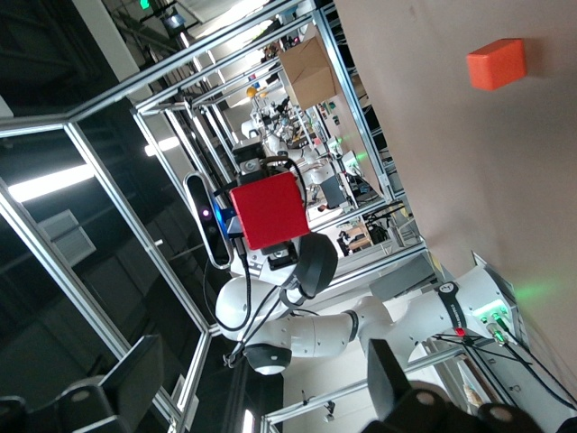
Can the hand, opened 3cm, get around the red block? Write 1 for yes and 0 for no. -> 0
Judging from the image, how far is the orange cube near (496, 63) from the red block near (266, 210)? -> 39.5cm
